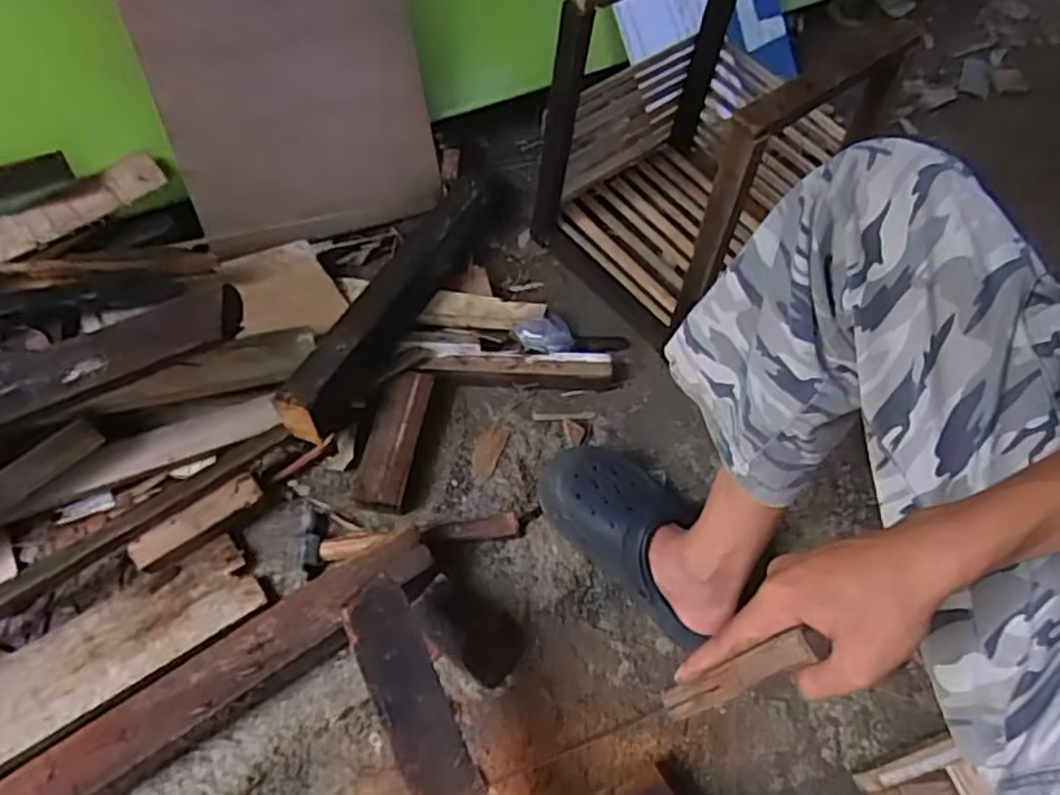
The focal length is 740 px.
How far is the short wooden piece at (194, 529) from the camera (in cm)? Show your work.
Edge pixels: (132, 563), (260, 485)
Physical size ≈ 16.3 cm
Size in the image = sqrt((260 - 132)^2 + (563 - 485)^2) = 150 px
Depth = focal length * physical size / size in the image = 740 * 16.3 / 150 = 80.4 cm
